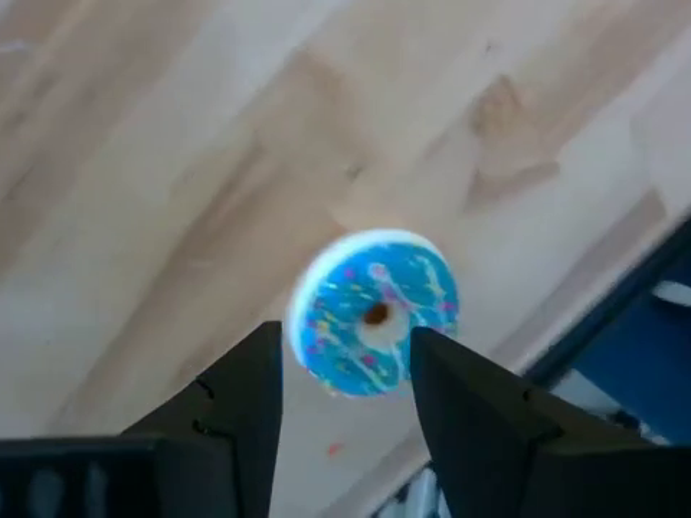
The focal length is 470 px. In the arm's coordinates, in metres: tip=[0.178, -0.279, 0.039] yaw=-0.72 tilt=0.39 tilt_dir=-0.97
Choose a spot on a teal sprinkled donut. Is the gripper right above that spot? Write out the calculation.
Teal sprinkled donut: at (372, 331)
Spot straight below the gripper: (327, 311)
Gap right in the image ≈ 0.012 m
Gap up in the image ≈ -0.008 m
Image right, in the arm's axes = (cos(yaw), sin(yaw)) = (cos(-0.72), sin(-0.72)) = (0.752, -0.659)
Image up, in the arm's axes = (-sin(yaw), cos(yaw)) = (0.659, 0.752)
Move = gap right × image right + gap up × image up = 0.012 × (0.752, -0.659) + (-0.008) × (0.659, 0.752) = (0.004, -0.014) m
New position = tip + move = (0.178, -0.279) + (0.004, -0.014) = (0.182, -0.293) m
Length of the move = √(0.004² + (-0.014)²) = 0.015 m
Lined up (within 0.02 m)? 0.015 < 0.02, so yes
